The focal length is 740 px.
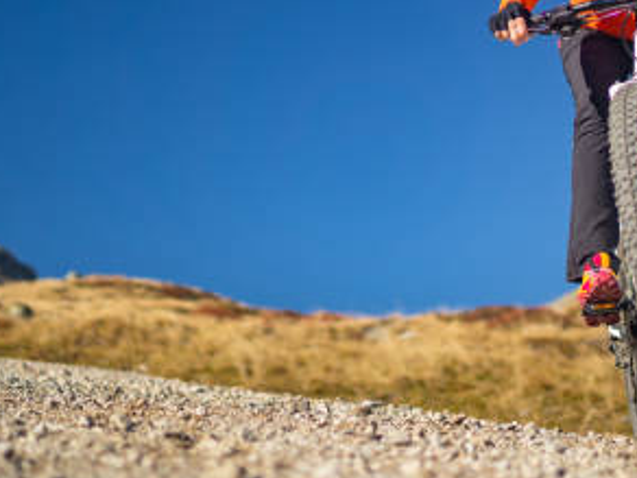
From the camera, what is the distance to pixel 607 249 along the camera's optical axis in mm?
4725

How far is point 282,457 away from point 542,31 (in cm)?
326

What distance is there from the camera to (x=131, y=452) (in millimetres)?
2927

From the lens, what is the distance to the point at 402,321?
85.3 feet

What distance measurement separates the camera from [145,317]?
2281 cm

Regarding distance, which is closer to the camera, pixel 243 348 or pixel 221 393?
pixel 221 393

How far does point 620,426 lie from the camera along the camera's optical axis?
9.91 metres

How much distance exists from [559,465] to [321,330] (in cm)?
2044

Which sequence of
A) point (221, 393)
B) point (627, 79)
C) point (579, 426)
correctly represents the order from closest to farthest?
1. point (627, 79)
2. point (221, 393)
3. point (579, 426)

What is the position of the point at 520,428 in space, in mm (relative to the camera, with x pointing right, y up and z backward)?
(1317, -1219, -4838)

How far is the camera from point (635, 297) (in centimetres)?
403

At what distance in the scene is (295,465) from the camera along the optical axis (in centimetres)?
281

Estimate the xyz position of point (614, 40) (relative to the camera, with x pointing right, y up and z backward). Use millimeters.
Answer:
(2129, 1424, -5039)

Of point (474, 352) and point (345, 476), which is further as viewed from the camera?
point (474, 352)

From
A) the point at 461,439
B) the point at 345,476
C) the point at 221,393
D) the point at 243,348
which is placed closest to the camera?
the point at 345,476

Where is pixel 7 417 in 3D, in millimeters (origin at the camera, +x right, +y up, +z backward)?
(-1547, -881, -3950)

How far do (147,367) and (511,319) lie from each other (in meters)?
14.0

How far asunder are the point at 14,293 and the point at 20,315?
11.4 metres

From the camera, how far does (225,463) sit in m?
2.79

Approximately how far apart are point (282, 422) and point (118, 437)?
123cm

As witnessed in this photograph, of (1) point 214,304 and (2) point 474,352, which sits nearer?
(2) point 474,352

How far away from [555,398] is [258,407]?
7734 mm

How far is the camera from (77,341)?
19353 mm
